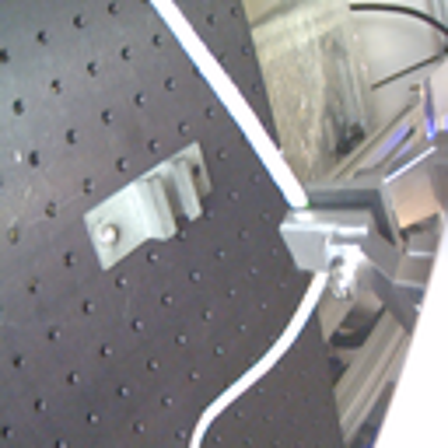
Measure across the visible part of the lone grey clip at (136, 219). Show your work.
Real span: about 8.5 cm
Opposite edges: (97, 246), (204, 174)
Span in pixels = sqrt((204 - 97)^2 + (246 - 174)^2) = 129 px
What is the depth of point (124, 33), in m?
0.221
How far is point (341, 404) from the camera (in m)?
0.512
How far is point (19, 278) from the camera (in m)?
0.187
